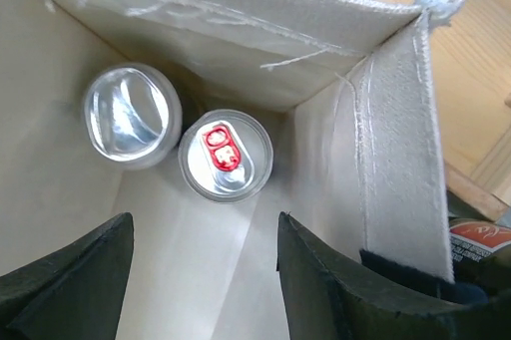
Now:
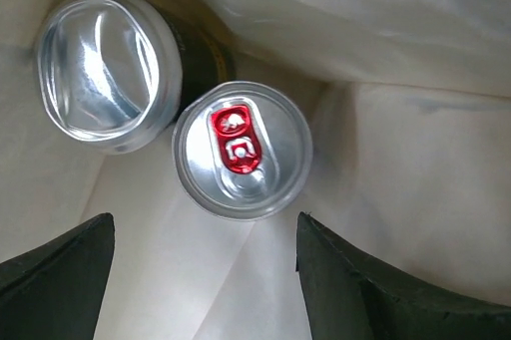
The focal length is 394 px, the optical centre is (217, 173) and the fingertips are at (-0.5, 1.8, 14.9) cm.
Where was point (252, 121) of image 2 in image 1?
[230, 135]
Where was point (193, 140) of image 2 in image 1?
[192, 152]
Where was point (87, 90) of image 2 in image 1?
[122, 126]
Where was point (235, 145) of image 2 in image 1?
[221, 151]
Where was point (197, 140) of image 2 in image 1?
[195, 152]
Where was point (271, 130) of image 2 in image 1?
[244, 140]
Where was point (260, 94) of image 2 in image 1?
[233, 117]
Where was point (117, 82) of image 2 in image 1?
[141, 118]
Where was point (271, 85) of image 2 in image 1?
[240, 110]
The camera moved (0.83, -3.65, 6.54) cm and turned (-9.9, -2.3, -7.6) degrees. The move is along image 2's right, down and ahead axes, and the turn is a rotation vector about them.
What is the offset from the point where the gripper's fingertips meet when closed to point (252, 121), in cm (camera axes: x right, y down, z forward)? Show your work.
Same point in image 1: (230, 135)
Lens distortion: small
Without the rotation = (230, 135) rotated by (9.9, 2.3, 7.6) degrees = (256, 68)
Shift in y = 68 - 121 = -53 px
Pixels from centre = 68 - 173 = -105 px
Depth = (focal length · move down - pixels from centre · move ahead) / shift = (394 · (-3.65) - (-105) · 6.54) / (-53) = (-1438.1 - (-686.7)) / (-53) = -751.4 / (-53) = 14.2 cm
Right of the camera = (x - centre x) · depth / focal length = (252 - 217) · 14.2 / 394 = 1.3 cm
Down from the camera = (y - centre y) · depth / focal length = (121 - 173) · 14.2 / 394 = -1.9 cm
Offset = (right, down, depth) - fingertips = (1.3, -1.9, 14.2) - (-0.5, 1.8, 14.9) = (1.8, -3.7, -0.7) cm
Between the fingers? no
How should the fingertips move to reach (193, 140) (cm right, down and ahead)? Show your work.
Same point in image 1: (192, 152)
Lens distortion: small
Without the rotation = (192, 152) rotated by (9.9, 2.3, 7.6) degrees = (215, 81)
Shift in y = 81 - 140 = -59 px
Pixels from centre = 81 - 173 = -92 px
Depth = (focal length · move down - pixels from centre · move ahead) / shift = (394 · (-3.65) - (-92) · 6.54) / (-59) = (-1438.1 - (-601.68)) / (-59) = -836.42 / (-59) = 14.2 cm
Right of the camera = (x - centre x) · depth / focal length = (193 - 217) · 14.2 / 394 = -0.9 cm
Down from the camera = (y - centre y) · depth / focal length = (140 - 173) · 14.2 / 394 = -1.2 cm
Offset = (right, down, depth) - fingertips = (-0.9, -1.2, 14.2) - (-0.5, 1.8, 14.9) = (-0.4, -3.0, -0.7) cm
Between the fingers? no
